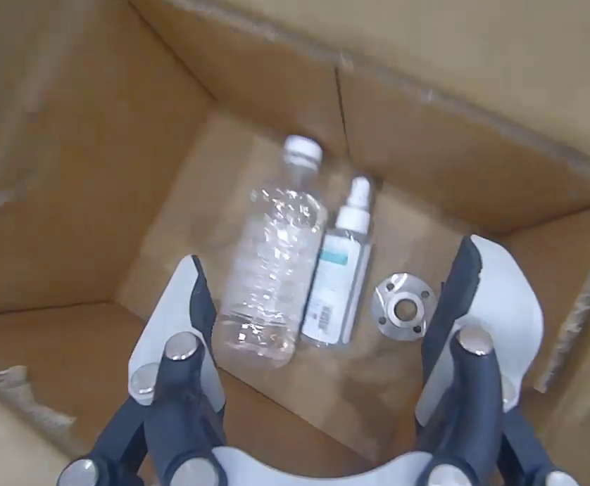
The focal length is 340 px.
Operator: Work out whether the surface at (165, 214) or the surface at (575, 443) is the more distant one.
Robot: Ranking the surface at (165, 214) and the surface at (575, 443) by depth, the farther comes out as the surface at (165, 214).
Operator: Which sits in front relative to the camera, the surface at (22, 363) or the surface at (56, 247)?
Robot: Of the surface at (22, 363) and the surface at (56, 247), the lower depth value goes to the surface at (22, 363).
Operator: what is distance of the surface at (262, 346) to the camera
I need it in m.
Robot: The camera is separated from the surface at (262, 346) by 0.271 m.
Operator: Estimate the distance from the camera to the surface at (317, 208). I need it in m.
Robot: Looking through the camera, the surface at (317, 208) is about 0.271 m away.
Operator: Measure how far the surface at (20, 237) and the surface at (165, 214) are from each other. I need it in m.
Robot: The Euclidean distance from the surface at (20, 237) to the surface at (165, 214) measures 0.122 m.
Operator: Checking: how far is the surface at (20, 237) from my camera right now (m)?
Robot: The camera's distance to the surface at (20, 237) comes out to 0.230 m.
